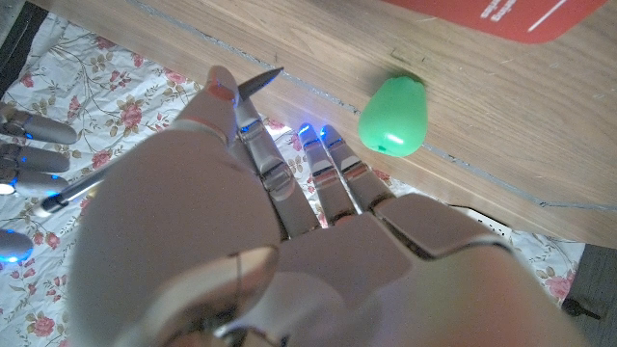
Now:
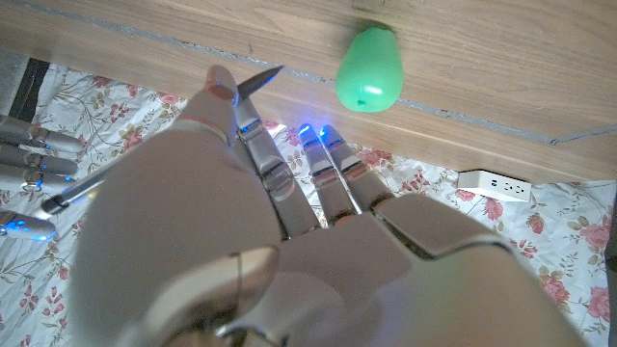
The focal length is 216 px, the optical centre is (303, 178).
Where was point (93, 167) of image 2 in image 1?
[84, 133]
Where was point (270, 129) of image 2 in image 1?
[271, 129]
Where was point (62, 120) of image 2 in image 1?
[55, 75]
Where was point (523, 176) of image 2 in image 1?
[505, 221]
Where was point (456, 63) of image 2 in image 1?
[475, 124]
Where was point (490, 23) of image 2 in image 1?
[517, 103]
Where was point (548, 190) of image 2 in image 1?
[525, 237]
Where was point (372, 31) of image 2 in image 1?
[404, 80]
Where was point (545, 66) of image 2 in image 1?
[556, 147]
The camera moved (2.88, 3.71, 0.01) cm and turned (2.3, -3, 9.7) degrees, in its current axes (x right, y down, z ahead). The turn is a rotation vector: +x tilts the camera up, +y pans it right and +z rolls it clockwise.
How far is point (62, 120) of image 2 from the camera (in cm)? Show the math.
In image 1: (55, 75)
Lens distortion: small, but non-square pixels can throw off triangulation
Depth by eye ≈ 59.6 cm
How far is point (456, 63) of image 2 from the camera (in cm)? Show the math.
In image 1: (475, 124)
Lens distortion: small, but non-square pixels can throw off triangulation
Depth by eye ≈ 24.0 cm
